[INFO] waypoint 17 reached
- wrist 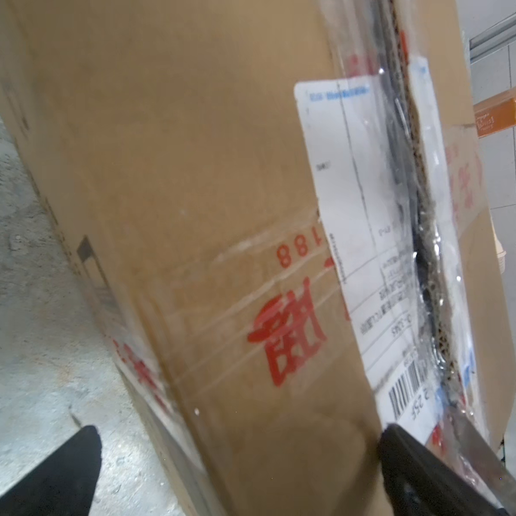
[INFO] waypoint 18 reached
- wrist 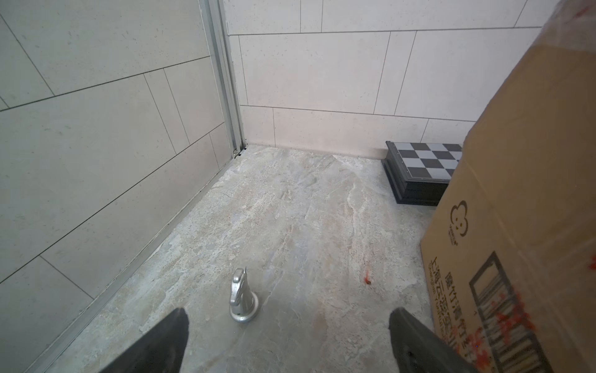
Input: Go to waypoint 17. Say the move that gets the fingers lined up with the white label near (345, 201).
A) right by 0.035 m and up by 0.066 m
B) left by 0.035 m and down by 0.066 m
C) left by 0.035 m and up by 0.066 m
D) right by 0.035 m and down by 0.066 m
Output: A
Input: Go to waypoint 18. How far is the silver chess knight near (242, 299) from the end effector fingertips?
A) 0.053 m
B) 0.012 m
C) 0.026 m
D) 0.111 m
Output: D
